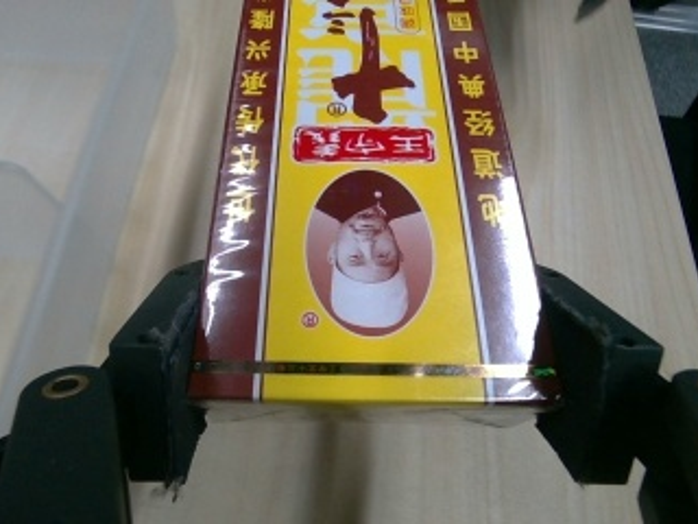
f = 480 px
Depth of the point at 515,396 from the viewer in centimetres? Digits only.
7.8
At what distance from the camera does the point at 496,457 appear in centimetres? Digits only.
15.8
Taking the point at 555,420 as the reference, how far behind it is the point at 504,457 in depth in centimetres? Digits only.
7.4
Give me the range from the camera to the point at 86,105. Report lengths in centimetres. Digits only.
20.4
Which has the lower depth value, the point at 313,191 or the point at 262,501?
point at 313,191
